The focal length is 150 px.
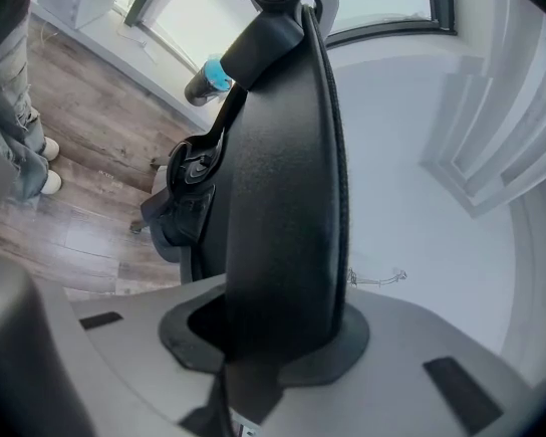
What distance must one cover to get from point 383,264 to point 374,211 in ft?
1.413

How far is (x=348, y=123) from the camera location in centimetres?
84.9

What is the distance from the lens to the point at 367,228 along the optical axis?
114.1 cm

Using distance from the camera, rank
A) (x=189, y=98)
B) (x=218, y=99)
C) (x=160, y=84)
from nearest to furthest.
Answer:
(x=160, y=84), (x=189, y=98), (x=218, y=99)

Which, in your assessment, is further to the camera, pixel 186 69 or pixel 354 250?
pixel 354 250

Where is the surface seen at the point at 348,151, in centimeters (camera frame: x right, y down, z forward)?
(63.3, -54.5, 110.4)

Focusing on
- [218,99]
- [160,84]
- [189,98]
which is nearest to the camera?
[160,84]

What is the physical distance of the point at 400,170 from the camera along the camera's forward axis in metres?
1.035

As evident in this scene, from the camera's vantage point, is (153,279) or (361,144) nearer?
(153,279)

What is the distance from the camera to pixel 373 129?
0.831 m

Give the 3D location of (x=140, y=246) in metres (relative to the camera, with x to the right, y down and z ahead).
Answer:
(-0.732, 0.174, 0.675)

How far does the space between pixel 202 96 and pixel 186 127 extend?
23.7cm

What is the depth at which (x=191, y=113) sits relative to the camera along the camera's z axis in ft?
2.643

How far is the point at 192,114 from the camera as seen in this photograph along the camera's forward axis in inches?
32.15

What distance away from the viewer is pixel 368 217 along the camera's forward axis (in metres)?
1.149

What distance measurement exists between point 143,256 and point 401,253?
170.4 centimetres

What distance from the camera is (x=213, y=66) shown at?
1.871ft

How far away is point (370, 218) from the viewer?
44.84 inches

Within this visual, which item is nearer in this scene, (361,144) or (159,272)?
(159,272)

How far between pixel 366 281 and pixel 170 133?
1.741 m

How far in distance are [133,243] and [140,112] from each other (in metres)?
0.751

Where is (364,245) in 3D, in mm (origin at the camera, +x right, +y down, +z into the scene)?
(743, 232, 1128)

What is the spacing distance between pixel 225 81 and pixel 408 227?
1639mm
